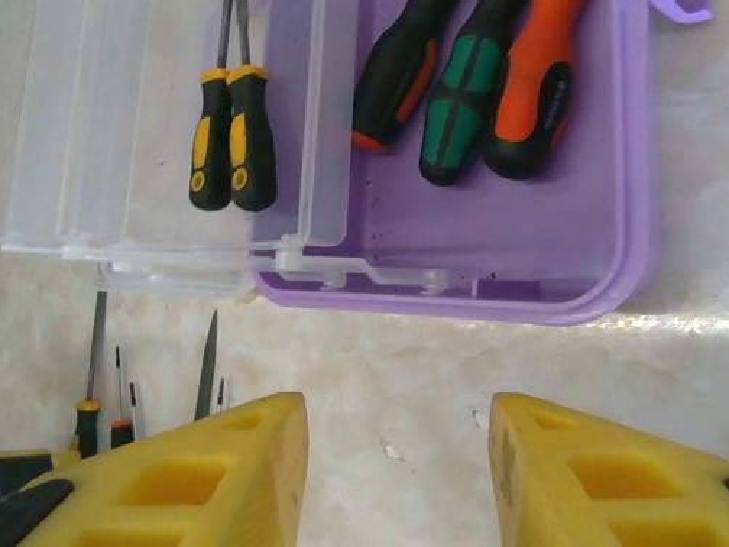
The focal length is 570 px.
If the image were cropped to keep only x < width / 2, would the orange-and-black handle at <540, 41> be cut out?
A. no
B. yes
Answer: B
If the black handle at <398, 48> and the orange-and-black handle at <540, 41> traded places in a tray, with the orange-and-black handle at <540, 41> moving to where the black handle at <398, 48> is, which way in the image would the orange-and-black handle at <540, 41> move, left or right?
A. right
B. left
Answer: B
